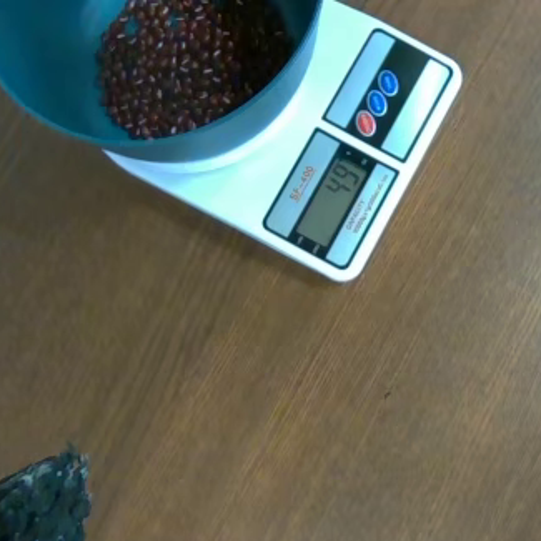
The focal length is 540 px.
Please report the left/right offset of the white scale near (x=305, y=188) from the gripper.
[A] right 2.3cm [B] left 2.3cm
[B]
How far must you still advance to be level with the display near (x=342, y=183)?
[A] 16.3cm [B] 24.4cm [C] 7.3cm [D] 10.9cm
[B]
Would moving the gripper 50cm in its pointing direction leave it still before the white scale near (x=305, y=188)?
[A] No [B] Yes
[A]
